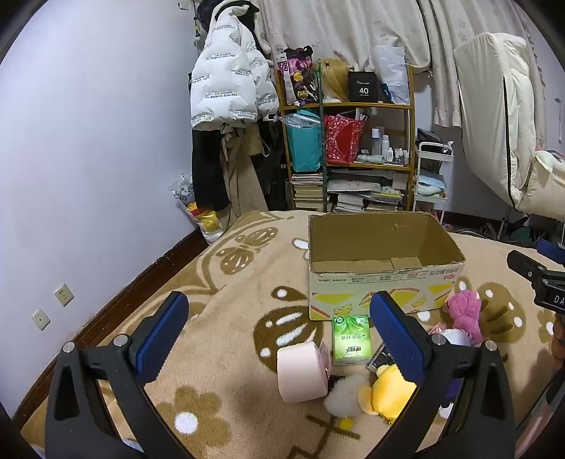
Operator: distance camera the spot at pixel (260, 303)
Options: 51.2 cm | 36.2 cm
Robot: 36.2 cm
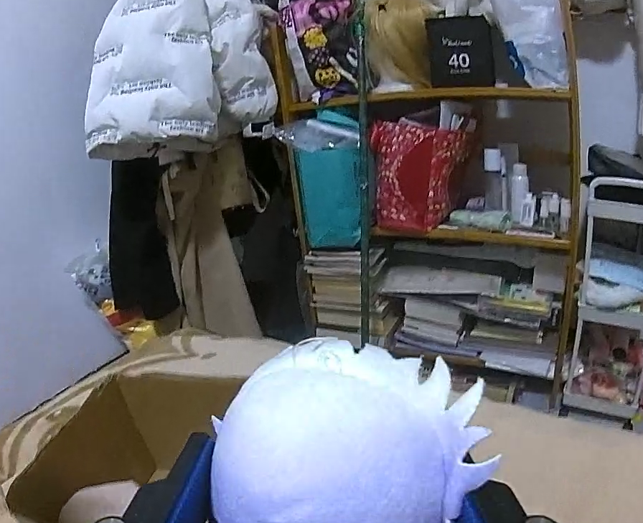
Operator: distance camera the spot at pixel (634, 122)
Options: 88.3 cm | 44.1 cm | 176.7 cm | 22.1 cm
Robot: 88.3 cm
